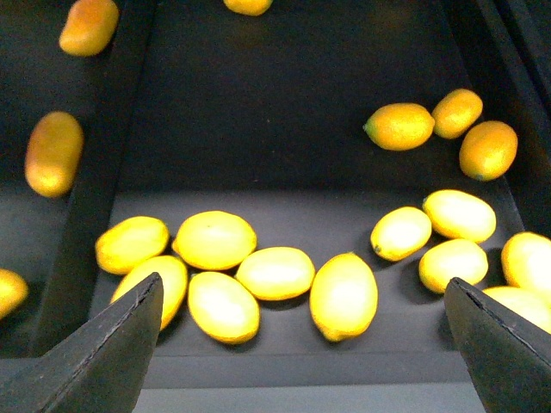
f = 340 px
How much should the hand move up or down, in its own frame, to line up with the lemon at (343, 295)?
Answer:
Down: 169 millimetres.
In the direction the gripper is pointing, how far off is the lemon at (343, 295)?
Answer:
~171 millimetres.
